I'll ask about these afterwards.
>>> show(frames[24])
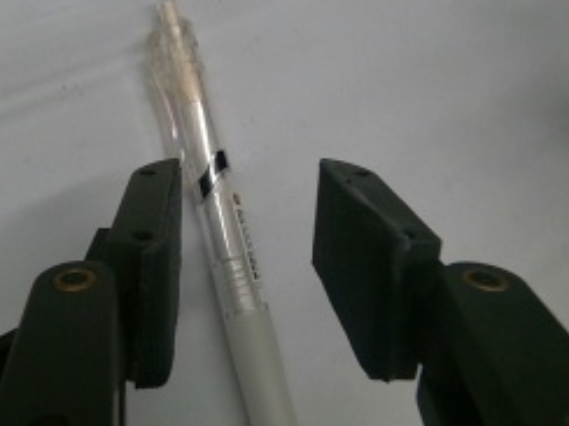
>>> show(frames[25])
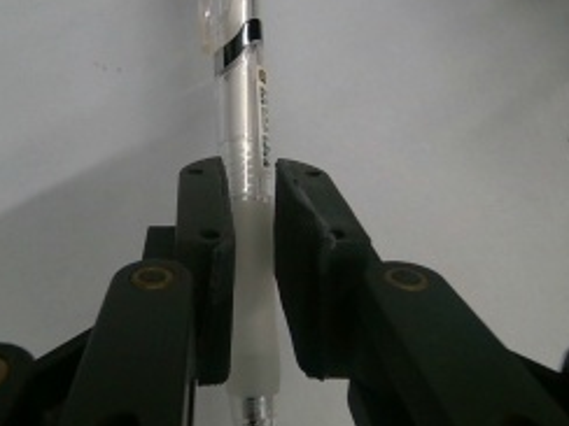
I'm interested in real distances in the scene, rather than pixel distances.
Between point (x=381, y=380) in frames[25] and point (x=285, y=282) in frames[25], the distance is 3 cm.
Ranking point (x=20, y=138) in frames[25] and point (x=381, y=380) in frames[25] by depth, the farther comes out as point (x=20, y=138) in frames[25].
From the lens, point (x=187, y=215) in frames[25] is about 8 cm away.
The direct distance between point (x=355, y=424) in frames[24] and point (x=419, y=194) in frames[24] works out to 7 cm.
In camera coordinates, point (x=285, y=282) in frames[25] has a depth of 9 cm.
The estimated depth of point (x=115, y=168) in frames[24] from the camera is 13 cm.
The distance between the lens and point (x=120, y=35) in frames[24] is 14 cm.
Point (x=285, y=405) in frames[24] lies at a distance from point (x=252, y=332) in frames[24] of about 2 cm.
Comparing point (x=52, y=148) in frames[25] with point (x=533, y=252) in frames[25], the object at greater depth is point (x=533, y=252) in frames[25].
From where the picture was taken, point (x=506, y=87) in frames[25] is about 20 cm away.
